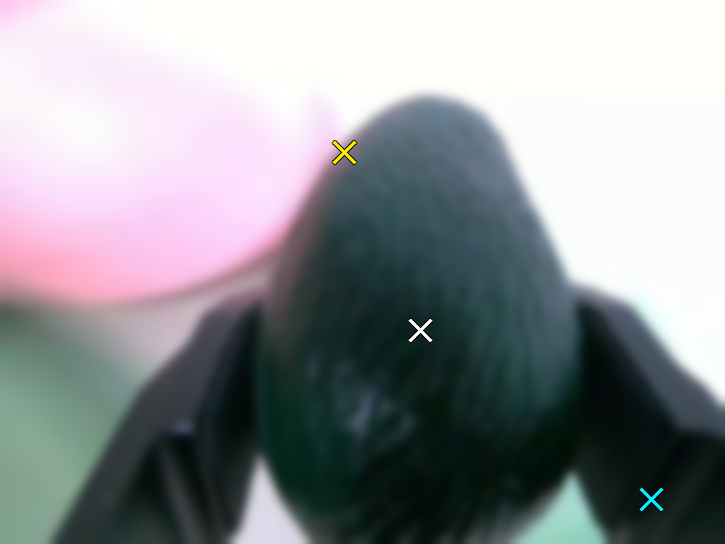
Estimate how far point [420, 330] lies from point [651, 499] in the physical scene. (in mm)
40
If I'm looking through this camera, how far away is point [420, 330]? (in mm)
56
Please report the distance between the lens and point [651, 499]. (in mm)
60
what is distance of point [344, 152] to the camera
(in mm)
79
